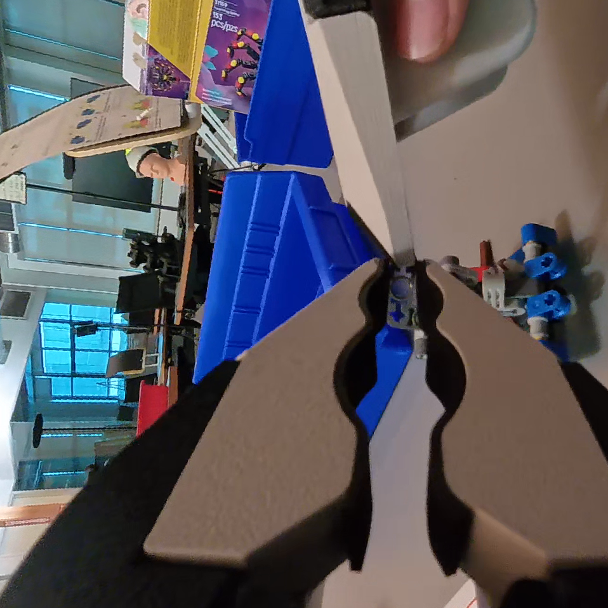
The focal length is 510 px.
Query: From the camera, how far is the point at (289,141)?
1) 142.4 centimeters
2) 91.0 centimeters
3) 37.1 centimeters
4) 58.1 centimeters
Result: 4
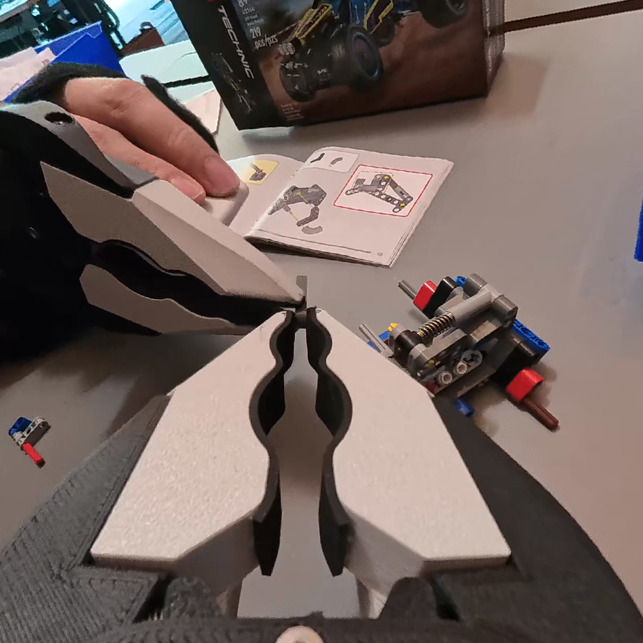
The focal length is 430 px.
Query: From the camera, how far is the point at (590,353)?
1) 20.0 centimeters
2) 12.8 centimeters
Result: 1
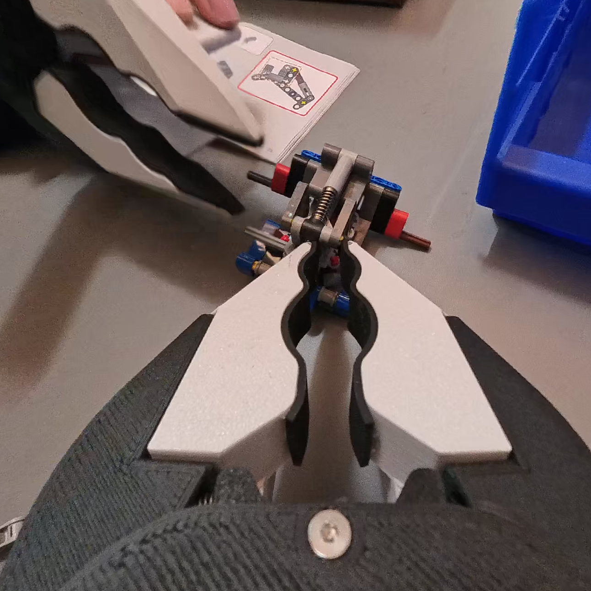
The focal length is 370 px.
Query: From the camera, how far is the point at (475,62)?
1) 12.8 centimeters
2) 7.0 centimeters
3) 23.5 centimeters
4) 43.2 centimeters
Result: 3
